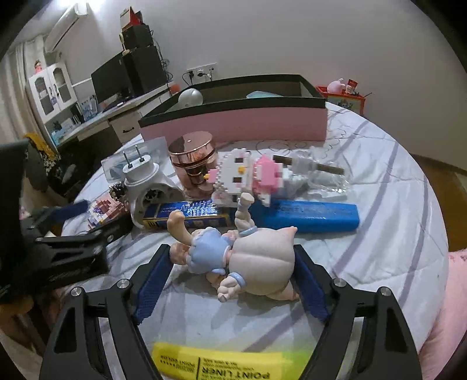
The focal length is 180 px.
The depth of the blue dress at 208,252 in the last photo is 10 cm.
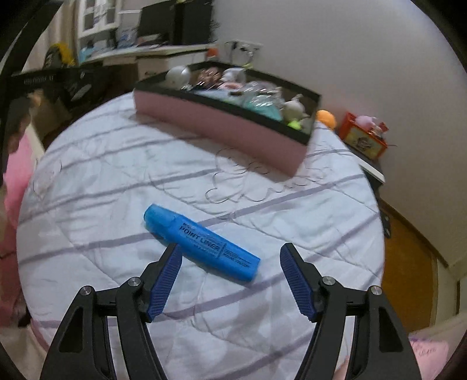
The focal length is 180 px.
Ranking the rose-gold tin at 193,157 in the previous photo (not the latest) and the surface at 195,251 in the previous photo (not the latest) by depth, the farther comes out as the rose-gold tin at 193,157 in the previous photo (not the latest).
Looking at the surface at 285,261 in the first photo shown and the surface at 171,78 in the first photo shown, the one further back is the surface at 171,78 in the first photo shown.
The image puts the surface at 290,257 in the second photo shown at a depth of 10 cm.
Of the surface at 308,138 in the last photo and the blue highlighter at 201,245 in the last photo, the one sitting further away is the surface at 308,138 in the last photo.
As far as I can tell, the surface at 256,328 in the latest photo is 10 cm from the camera.
